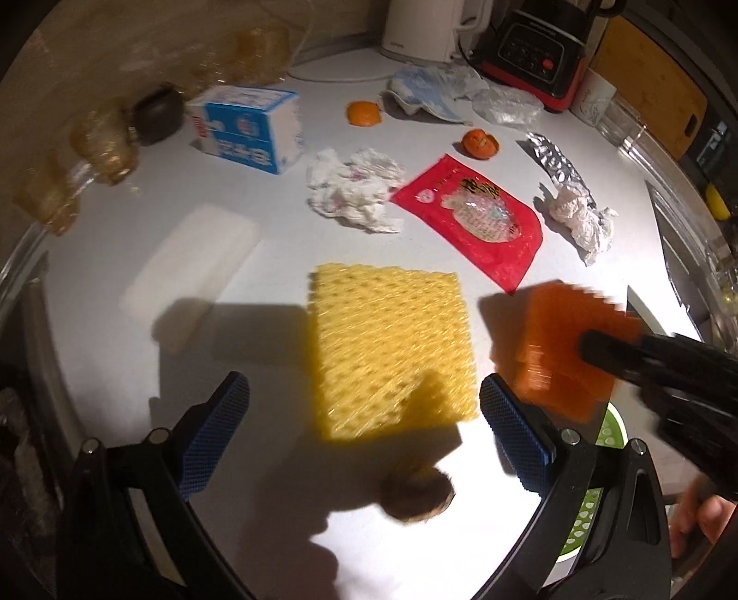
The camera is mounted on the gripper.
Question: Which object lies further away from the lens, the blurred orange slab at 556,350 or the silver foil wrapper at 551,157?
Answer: the silver foil wrapper

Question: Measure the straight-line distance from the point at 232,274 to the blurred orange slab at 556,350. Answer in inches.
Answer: 8.0 inches

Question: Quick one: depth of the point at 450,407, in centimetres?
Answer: 14.1 centimetres

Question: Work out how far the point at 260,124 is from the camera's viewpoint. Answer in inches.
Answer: 6.8 inches

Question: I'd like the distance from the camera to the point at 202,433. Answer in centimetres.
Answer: 6.8 centimetres

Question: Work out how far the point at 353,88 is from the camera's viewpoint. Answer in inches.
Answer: 12.2 inches

